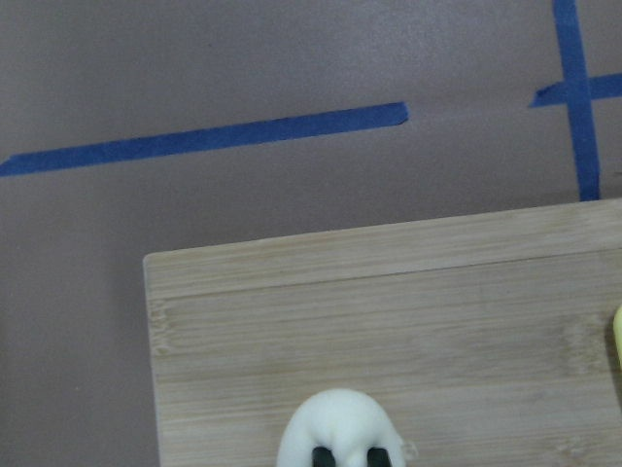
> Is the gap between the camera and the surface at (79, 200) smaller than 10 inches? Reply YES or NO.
YES
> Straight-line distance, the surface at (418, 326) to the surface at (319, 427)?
2.1 inches
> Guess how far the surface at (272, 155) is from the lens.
7.9 inches
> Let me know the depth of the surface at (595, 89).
7.5 inches
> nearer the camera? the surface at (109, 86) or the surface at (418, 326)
the surface at (418, 326)
